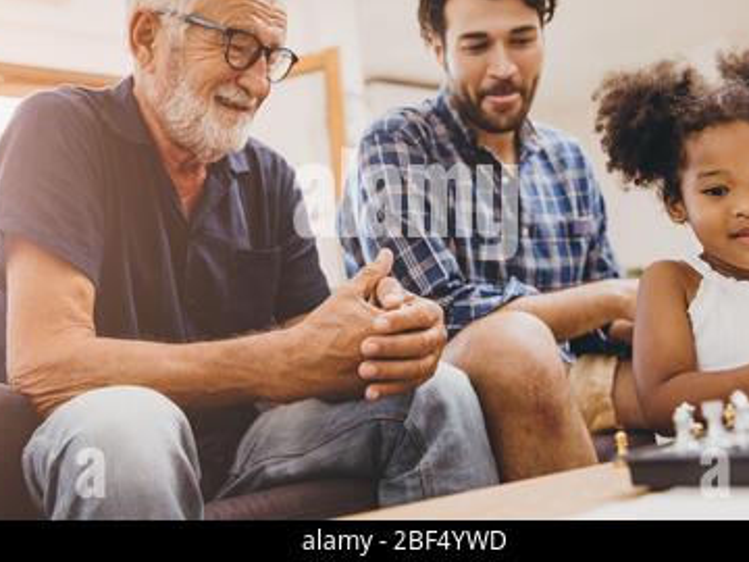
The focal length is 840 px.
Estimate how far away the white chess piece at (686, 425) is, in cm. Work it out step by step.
Endpoints: (685, 402), (688, 449)
Physical size ~ 3.1 cm
Size in the image = sqrt((688 - 685)**2 + (449 - 402)**2) = 47 px
Depth = focal length * physical size / size in the image = 840 * 3.1 / 47 = 55.4 cm
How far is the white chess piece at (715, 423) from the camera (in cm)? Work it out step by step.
Endpoints: (711, 400), (717, 446)
Physical size ~ 3.0 cm
Size in the image = sqrt((717 - 711)**2 + (446 - 400)**2) = 46 px
Depth = focal length * physical size / size in the image = 840 * 3.0 / 46 = 54.8 cm
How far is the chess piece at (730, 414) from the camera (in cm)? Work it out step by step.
Endpoints: (730, 403), (728, 428)
Physical size ~ 2.3 cm
Size in the image = sqrt((730 - 728)**2 + (428 - 403)**2) = 25 px
Depth = focal length * physical size / size in the image = 840 * 2.3 / 25 = 77.3 cm
